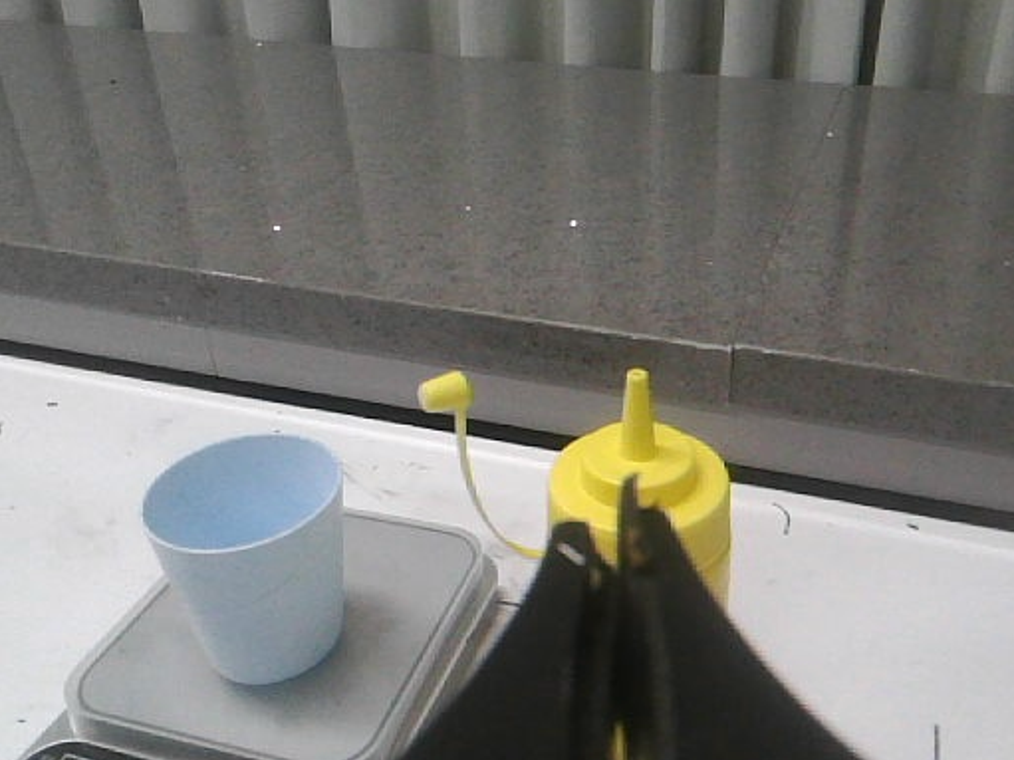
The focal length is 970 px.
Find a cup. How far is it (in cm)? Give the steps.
Location: (241, 516)
Opposite edges: (240, 440), (248, 684)
Apparent size = √((248 − 240)² + (684 − 440)²) = 244 px
Real size ≈ 9.9 cm
Distance = focal length × real size / apparent size = 970 × 9.9 / 244 = 39.4 cm
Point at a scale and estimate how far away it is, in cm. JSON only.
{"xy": [157, 743], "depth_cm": 39.2}
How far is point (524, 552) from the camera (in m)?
0.53
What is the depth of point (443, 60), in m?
1.19
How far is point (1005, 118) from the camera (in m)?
0.96
